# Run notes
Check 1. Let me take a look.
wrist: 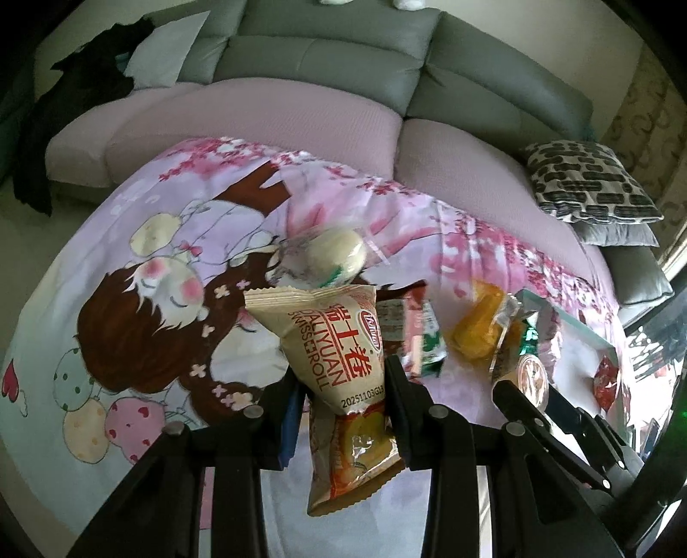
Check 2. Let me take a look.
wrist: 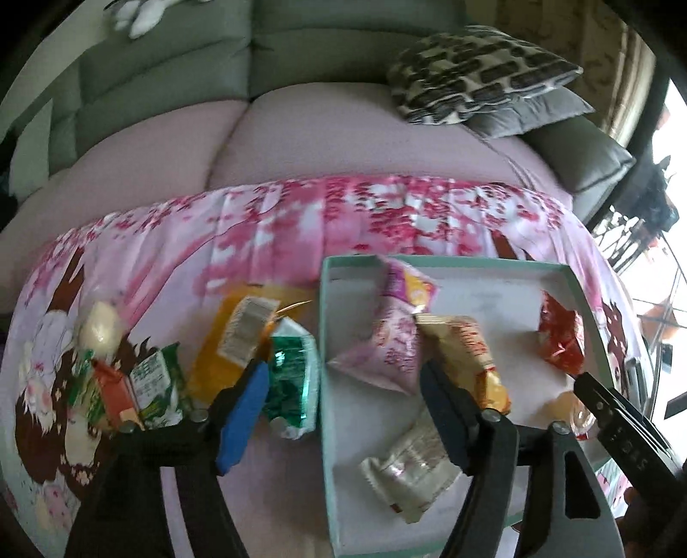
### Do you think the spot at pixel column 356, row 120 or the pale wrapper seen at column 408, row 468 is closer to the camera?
The pale wrapper seen at column 408, row 468.

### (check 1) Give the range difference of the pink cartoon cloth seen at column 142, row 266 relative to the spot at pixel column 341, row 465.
Roughly 12.9 centimeters.

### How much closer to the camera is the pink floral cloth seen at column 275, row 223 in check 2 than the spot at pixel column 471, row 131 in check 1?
43.9 centimeters.

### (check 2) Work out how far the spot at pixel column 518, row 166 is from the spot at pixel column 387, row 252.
Roughly 40.8 centimeters.

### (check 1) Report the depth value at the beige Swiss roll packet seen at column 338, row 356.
Roughly 9.3 centimeters.

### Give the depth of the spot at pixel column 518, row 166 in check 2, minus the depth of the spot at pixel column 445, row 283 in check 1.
10.9 centimeters.

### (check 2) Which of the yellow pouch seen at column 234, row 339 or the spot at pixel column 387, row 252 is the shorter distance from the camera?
The yellow pouch seen at column 234, row 339.

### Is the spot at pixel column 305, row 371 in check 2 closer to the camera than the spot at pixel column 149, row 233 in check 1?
Yes.

